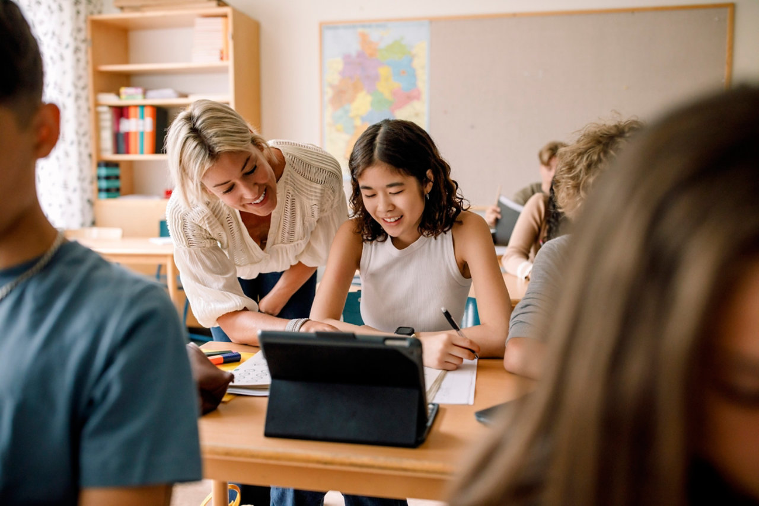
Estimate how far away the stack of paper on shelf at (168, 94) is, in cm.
434.4
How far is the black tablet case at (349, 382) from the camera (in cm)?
95.4
